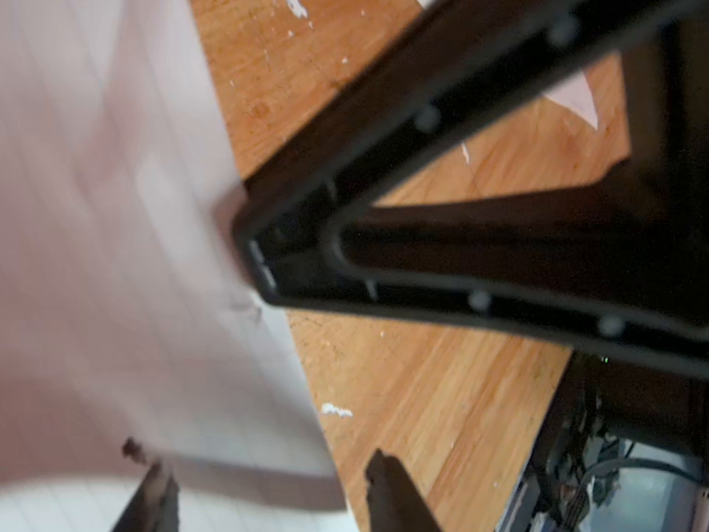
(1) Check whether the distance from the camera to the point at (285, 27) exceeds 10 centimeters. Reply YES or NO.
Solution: YES
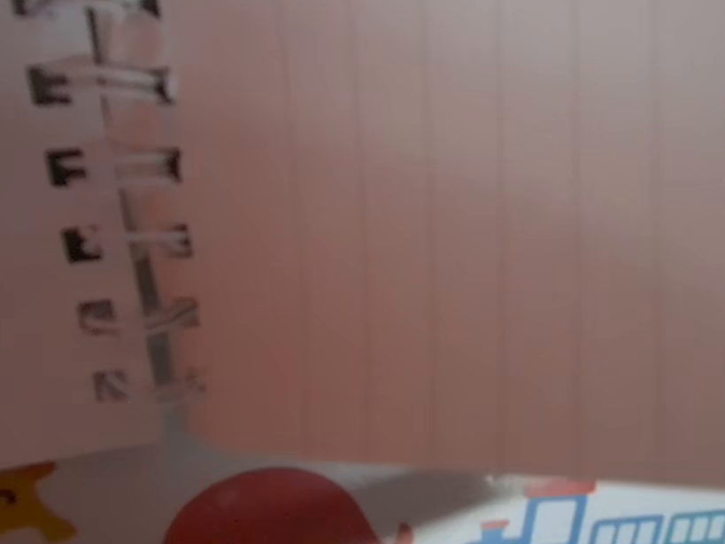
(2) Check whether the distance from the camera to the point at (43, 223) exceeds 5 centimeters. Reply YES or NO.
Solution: YES
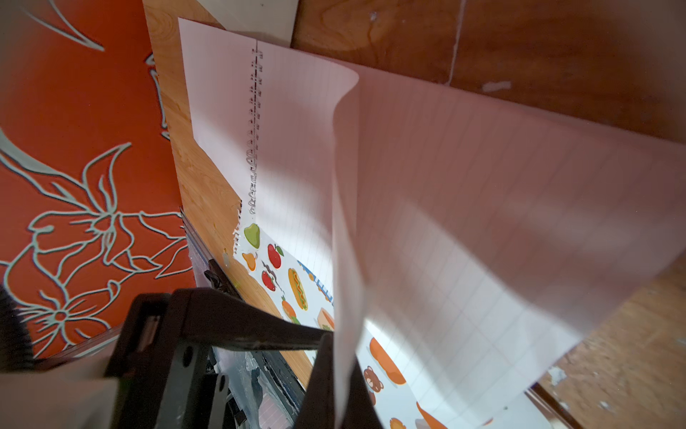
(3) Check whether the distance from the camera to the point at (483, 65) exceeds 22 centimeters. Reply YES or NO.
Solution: NO
